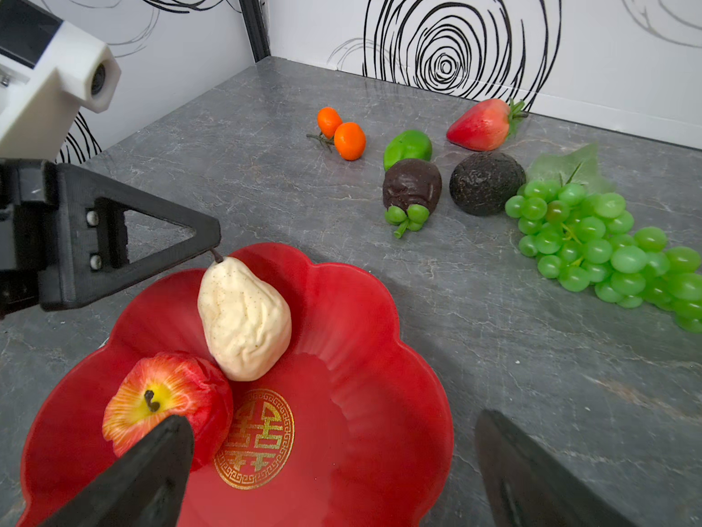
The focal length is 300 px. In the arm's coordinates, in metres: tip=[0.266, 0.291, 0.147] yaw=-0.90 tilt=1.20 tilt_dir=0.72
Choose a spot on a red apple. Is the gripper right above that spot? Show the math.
Red apple: pixel (174, 384)
Where the gripper would land: (353, 483)
Gap right in the image ≈ -0.100 m
Gap up in the image ≈ 0.041 m
Image right, in the arm's axes = (cos(yaw), sin(yaw)) = (cos(-0.90), sin(-0.90)) = (0.622, -0.783)
Image up, in the arm's axes = (-sin(yaw), cos(yaw)) = (0.783, 0.622)
Move = gap right × image right + gap up × image up = -0.100 × (0.622, -0.783) + 0.041 × (0.783, 0.622) = (-0.030, 0.104) m
Target = tip + move = (0.266, 0.291) + (-0.030, 0.104) = (0.236, 0.395) m
Length of the move = √((-0.030)² + 0.104²) = 0.108 m
Lined up (within 0.02 m)? 0.108 ≥ 0.02, so no
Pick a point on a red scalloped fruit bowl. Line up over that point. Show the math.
Red scalloped fruit bowl: pixel (337, 450)
Where the gripper would land: (353, 483)
Gap right in the image ≈ -0.010 m
Gap up in the image ≈ 0.018 m
Image right, in the arm's axes = (cos(yaw), sin(yaw)) = (cos(-0.90), sin(-0.90)) = (0.622, -0.783)
Image up, in the arm's axes = (-sin(yaw), cos(yaw)) = (0.783, 0.622)
Move = gap right × image right + gap up × image up = -0.010 × (0.622, -0.783) + 0.018 × (0.783, 0.622) = (0.008, 0.019) m
Target = tip + move = (0.266, 0.291) + (0.008, 0.019) = (0.274, 0.310) m
Length of the move = √(0.008² + 0.019²) = 0.021 m
Lined up to begin with (within 0.02 m)? 0.021 ≥ 0.02, so no
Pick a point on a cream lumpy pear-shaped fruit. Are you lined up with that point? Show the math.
Cream lumpy pear-shaped fruit: pixel (244, 310)
Where the gripper would land: (353, 483)
Gap right in the image ≈ -0.064 m
Gap up in the image ≈ 0.083 m
Image right, in the arm's axes = (cos(yaw), sin(yaw)) = (cos(-0.90), sin(-0.90)) = (0.622, -0.783)
Image up, in the arm's axes = (-sin(yaw), cos(yaw)) = (0.783, 0.622)
Move = gap right × image right + gap up × image up = -0.064 × (0.622, -0.783) + 0.083 × (0.783, 0.622) = (0.025, 0.102) m
Target = tip + move = (0.266, 0.291) + (0.025, 0.102) = (0.291, 0.393) m
Length of the move = √(0.025² + 0.102²) = 0.105 m
Lined up (within 0.02 m)? 0.105 ≥ 0.02, so no
